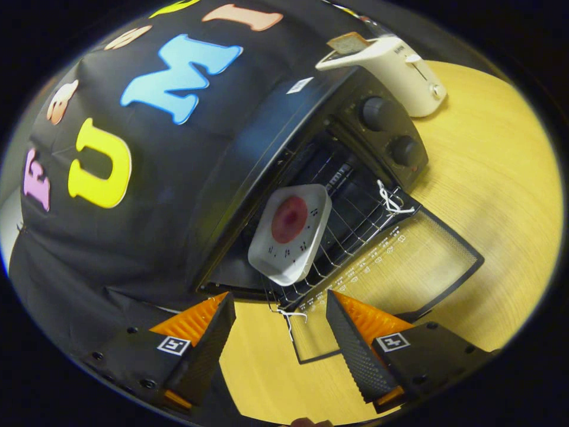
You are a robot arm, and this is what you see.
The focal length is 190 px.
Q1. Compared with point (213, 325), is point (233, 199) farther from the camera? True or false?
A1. True

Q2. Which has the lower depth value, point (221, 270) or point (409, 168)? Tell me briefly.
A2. point (409, 168)

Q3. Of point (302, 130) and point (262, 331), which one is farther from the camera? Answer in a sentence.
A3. Point (262, 331) is farther.

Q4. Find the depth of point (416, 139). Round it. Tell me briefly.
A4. Somewhere near 15 cm.

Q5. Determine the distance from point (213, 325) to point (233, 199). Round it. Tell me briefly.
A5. Around 11 cm.

